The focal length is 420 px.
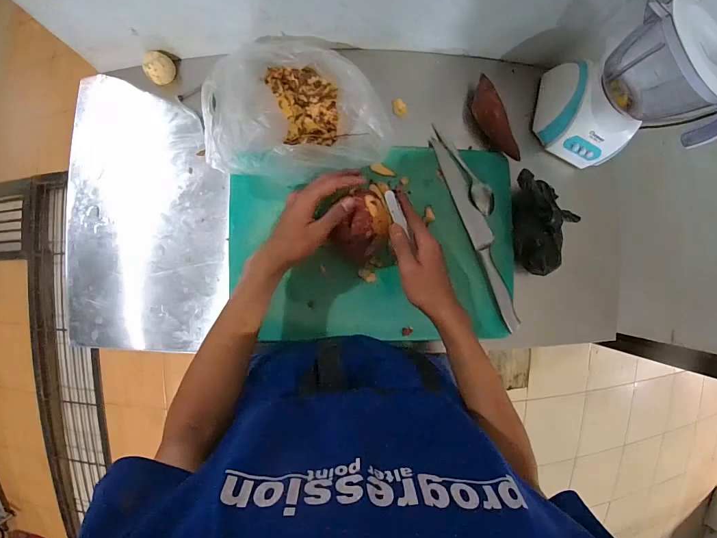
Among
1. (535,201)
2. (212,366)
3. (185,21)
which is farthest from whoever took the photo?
(535,201)

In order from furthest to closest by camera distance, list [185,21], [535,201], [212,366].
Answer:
1. [535,201]
2. [185,21]
3. [212,366]

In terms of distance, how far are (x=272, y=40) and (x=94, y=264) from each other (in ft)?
1.536

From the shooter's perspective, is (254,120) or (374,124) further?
(374,124)

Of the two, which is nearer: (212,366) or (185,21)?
(212,366)

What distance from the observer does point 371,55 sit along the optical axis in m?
0.647

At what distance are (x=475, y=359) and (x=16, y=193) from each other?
6.031 feet

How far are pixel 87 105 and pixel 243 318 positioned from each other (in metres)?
0.514

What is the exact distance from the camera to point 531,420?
1.524m

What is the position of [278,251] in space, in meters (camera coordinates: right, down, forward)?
(-0.098, -0.022, 0.514)

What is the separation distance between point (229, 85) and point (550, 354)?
149.9cm

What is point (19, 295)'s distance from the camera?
4.334 ft

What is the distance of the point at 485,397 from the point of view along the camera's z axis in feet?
1.572

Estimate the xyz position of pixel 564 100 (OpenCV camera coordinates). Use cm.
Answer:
(34.2, -26.8, 58.4)

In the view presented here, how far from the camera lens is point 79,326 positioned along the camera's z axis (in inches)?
23.55

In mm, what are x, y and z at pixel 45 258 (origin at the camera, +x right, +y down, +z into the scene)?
(-1233, -50, 1333)

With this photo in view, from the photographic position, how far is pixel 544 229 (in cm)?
61.2

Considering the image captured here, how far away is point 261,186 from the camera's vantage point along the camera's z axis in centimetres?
62.4

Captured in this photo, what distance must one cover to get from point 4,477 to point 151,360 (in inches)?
41.19

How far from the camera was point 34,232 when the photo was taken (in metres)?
1.330

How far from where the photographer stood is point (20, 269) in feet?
4.323

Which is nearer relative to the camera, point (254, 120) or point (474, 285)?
point (254, 120)

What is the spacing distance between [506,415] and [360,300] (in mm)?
277
